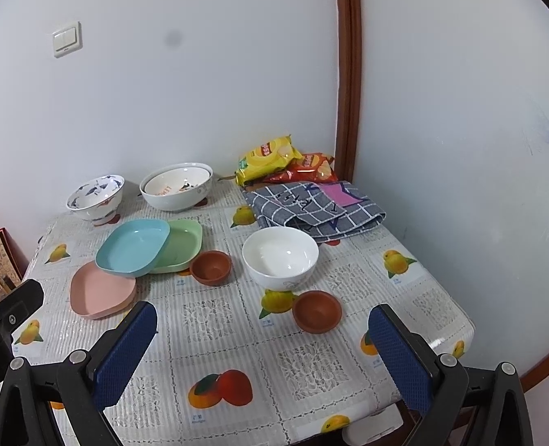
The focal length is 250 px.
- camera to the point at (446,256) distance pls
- 0.498 m
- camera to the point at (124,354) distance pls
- 0.073 m
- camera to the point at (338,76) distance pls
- 0.687 m
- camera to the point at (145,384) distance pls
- 0.252 m
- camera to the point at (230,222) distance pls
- 0.555 m
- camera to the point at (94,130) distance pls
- 0.533 m
